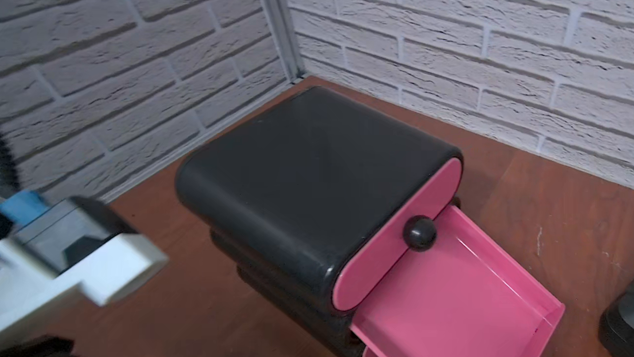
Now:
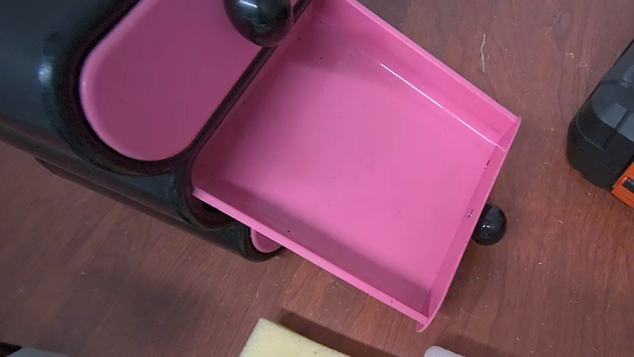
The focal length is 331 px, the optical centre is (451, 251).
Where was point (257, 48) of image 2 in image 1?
[409, 246]
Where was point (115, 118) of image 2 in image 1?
[342, 290]
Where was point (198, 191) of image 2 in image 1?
[352, 325]
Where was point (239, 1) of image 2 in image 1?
[412, 231]
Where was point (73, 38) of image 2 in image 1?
[345, 255]
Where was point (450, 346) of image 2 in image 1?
out of view
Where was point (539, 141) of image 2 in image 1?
[577, 318]
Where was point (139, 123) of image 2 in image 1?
[349, 291]
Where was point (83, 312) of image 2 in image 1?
out of view
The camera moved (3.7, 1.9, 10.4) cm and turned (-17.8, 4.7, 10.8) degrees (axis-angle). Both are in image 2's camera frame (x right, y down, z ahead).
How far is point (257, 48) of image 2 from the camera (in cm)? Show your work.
In image 1: (409, 246)
Lens distortion: small, but non-square pixels can throw off triangulation
Estimated depth ≈ 18.9 cm
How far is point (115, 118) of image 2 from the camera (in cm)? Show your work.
In image 1: (342, 290)
Lens distortion: small, but non-square pixels can throw off triangulation
Estimated depth ≈ 13.7 cm
